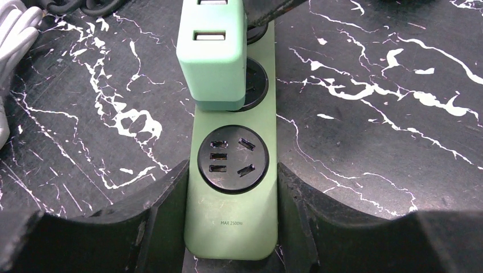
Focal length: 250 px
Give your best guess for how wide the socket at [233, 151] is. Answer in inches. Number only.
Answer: 1.4
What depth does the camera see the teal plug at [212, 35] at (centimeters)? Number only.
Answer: 9.6
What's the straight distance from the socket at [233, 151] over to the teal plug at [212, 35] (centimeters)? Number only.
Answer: 5.4
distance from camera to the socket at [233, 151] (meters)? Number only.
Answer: 0.123
